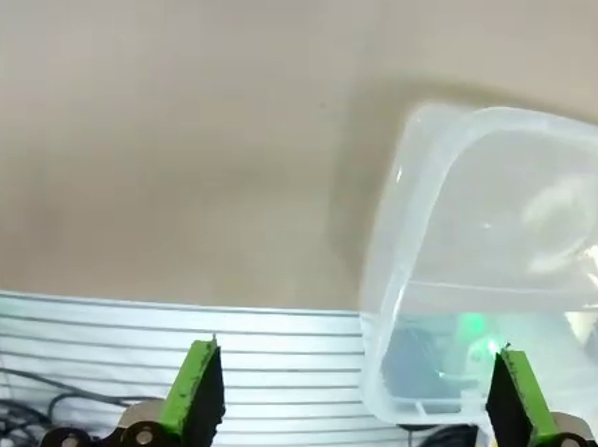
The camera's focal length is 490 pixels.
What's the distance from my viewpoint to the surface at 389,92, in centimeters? 33.1
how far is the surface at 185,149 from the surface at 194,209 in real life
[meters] 0.044
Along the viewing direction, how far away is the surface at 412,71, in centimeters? 32.1
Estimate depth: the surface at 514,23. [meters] 0.288
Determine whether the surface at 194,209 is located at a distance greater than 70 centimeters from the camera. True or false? false
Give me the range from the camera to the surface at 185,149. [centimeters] 31.7
